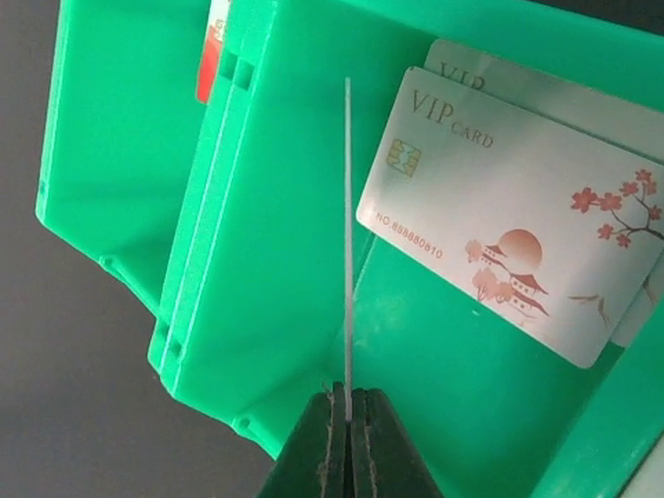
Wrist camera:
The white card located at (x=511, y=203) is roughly 5.3 centimetres across.
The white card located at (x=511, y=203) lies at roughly 14.7 centimetres from the camera.
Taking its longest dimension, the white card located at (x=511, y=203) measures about 8.4 centimetres.
